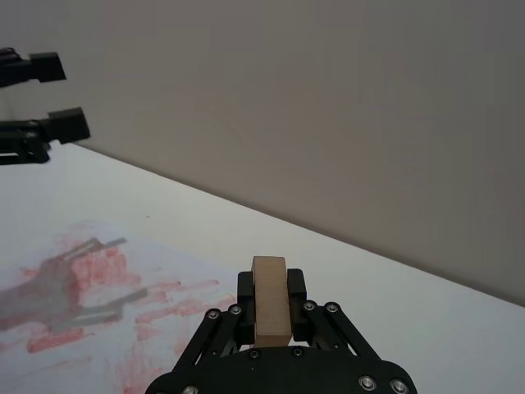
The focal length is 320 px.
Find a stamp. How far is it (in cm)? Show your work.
Pixel: (271, 308)
Edges: (254, 301), (288, 300)
Size in the image = sqrt((288 - 254)^2 + (301 - 300)^2) = 34 px
Actual size ≈ 1.6 cm
Distance = focal length * actual size / size in the image = 320 * 1.6 / 34 = 15.1 cm
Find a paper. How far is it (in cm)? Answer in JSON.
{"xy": [98, 279], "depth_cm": 32.4}
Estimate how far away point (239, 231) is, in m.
0.400
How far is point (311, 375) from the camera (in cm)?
10.0
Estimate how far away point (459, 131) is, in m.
0.281
